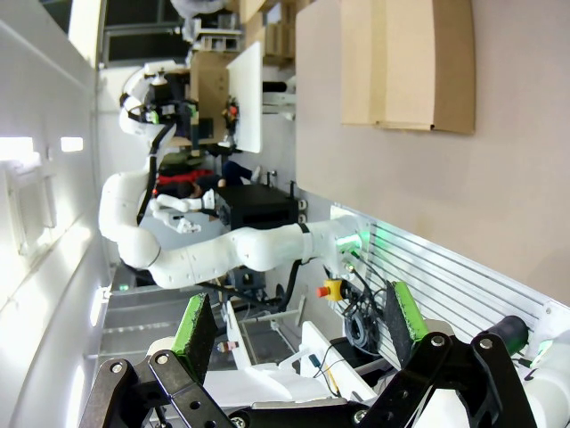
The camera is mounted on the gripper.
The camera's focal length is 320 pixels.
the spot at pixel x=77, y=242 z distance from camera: 3507mm
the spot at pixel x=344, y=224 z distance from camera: 1006mm
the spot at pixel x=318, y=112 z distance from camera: 903mm
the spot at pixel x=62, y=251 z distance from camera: 2922mm
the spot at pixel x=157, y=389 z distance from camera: 91mm
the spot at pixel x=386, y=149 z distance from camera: 651mm
